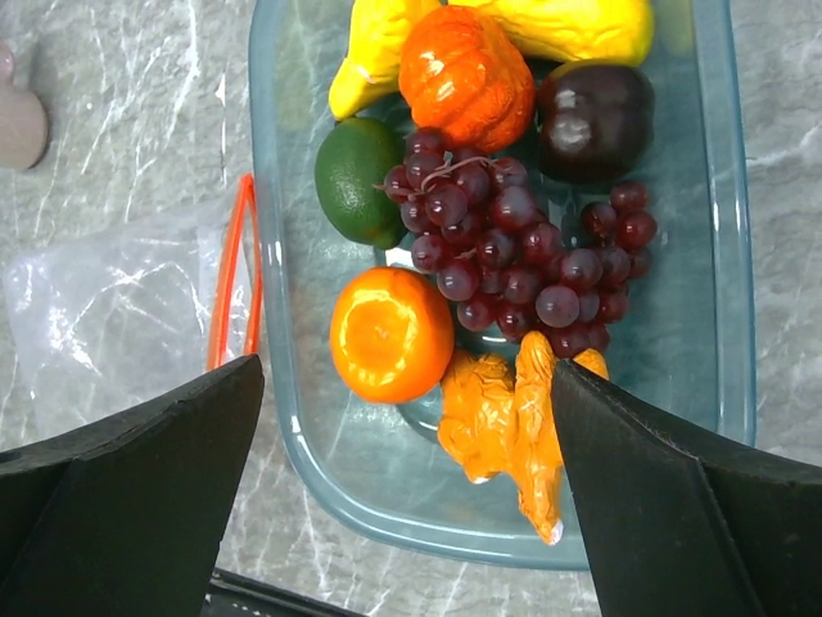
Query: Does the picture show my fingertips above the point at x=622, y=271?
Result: no
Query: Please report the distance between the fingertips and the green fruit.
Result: 187mm
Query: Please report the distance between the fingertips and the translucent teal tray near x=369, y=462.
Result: 248mm
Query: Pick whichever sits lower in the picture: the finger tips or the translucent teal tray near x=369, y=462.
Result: the translucent teal tray near x=369, y=462
